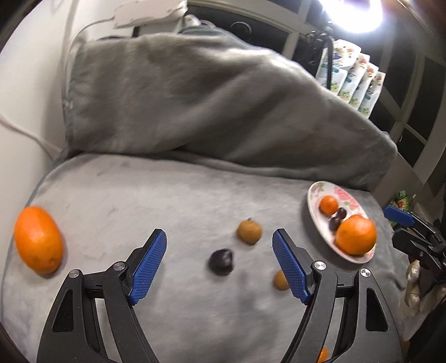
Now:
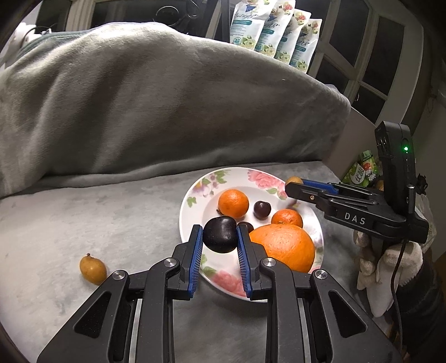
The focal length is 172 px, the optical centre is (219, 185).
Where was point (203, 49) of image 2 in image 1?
[329, 100]
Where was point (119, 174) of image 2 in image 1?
[248, 168]
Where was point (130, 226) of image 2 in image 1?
[268, 207]
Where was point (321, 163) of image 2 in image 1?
[369, 193]
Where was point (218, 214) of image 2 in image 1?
[319, 210]
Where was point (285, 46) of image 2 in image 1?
[357, 93]
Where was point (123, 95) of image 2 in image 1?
[278, 112]
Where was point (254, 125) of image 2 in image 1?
[339, 156]
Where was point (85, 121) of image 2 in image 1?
[245, 119]
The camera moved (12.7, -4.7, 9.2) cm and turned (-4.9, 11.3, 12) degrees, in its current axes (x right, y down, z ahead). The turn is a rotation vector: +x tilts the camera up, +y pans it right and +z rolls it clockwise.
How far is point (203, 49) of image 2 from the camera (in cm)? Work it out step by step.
In image 1: (329, 100)
Lens distortion: too large to triangulate
Estimated depth ≈ 14.8 cm
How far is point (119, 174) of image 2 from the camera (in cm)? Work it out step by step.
In image 1: (248, 168)
Lens distortion: too large to triangulate
Estimated depth ≈ 21.9 cm
